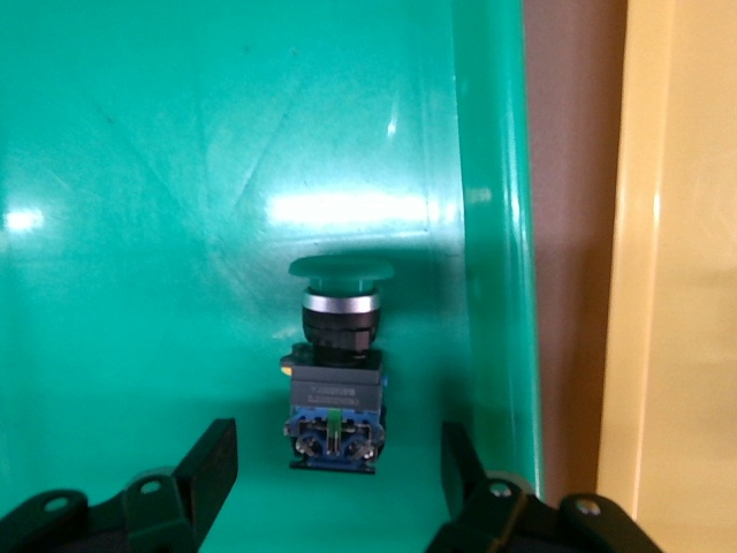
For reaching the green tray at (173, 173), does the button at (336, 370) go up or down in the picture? up
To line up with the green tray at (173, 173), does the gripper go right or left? left
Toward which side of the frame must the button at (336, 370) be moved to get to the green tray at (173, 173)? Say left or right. left
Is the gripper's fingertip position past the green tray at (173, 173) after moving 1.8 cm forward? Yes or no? no
